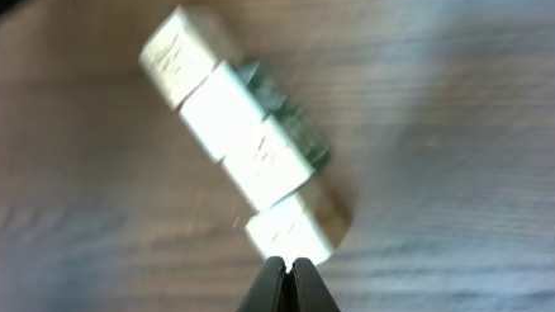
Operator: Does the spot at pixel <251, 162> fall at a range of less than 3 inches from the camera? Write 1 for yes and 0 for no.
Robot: 0
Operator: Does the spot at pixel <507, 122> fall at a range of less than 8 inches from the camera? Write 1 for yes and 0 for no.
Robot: 1
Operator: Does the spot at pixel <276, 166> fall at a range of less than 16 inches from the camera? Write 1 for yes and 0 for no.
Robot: 1
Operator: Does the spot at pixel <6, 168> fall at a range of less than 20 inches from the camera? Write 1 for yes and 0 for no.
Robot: 1
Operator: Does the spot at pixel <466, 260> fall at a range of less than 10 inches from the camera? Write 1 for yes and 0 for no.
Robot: 1
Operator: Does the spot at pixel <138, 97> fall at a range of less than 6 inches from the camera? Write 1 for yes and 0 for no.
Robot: 0
